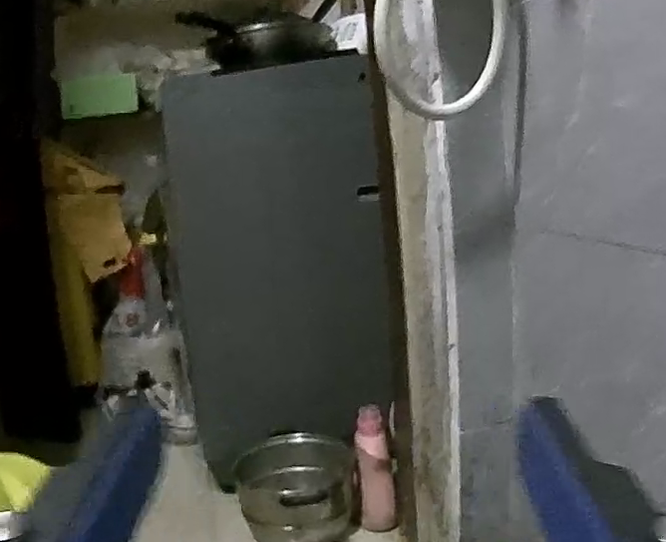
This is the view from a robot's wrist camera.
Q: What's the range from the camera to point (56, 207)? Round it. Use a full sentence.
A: The distance from the camera to point (56, 207) is 62 inches.
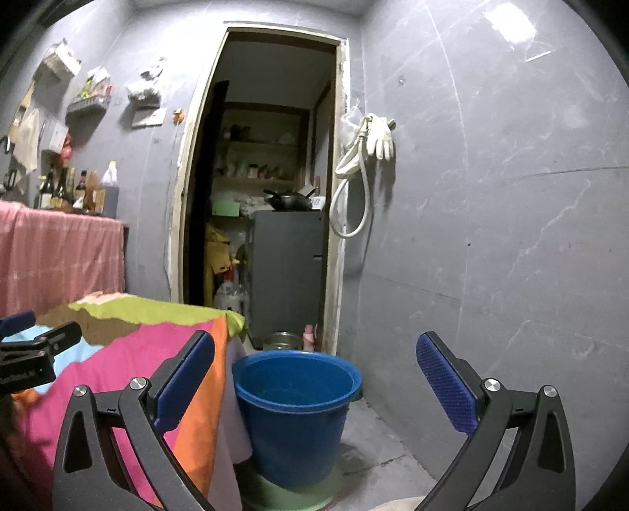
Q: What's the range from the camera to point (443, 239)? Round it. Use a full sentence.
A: The distance from the camera to point (443, 239) is 24 inches.
